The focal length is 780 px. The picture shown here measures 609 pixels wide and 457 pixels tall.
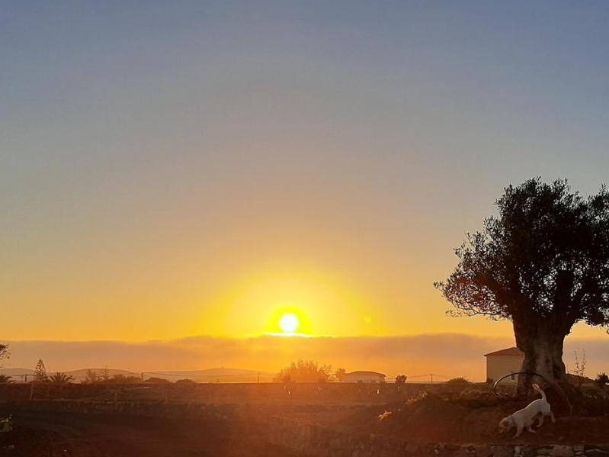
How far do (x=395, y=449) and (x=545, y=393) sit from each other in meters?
4.10

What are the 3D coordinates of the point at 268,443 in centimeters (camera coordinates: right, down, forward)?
(-132, 799, 2915)

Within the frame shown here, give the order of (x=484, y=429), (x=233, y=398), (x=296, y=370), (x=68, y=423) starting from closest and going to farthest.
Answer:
(x=484, y=429) < (x=68, y=423) < (x=233, y=398) < (x=296, y=370)

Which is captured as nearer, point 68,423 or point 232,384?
point 68,423

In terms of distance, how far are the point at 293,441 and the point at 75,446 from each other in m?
7.80

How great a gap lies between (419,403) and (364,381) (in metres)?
27.4

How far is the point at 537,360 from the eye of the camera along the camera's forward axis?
21213 mm

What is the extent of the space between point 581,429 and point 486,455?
2282 mm

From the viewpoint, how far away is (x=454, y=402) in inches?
826

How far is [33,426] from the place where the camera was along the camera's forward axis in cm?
3623

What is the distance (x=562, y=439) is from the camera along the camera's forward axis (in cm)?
1723

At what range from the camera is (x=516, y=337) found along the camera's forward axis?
72.1 feet

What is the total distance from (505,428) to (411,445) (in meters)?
2.59

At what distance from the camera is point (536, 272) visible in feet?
69.6

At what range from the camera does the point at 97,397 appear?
171 feet

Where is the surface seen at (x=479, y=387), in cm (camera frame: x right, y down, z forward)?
(917, 836, 4082)

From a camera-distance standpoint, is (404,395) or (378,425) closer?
(378,425)

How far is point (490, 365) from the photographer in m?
59.1

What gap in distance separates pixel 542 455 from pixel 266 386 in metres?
32.7

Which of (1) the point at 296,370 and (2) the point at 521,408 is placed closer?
(2) the point at 521,408

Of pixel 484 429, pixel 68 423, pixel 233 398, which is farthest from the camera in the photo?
pixel 233 398

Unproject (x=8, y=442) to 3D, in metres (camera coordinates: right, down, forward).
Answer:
(-10.74, 7.76, 28.82)

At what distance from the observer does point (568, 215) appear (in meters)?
21.3
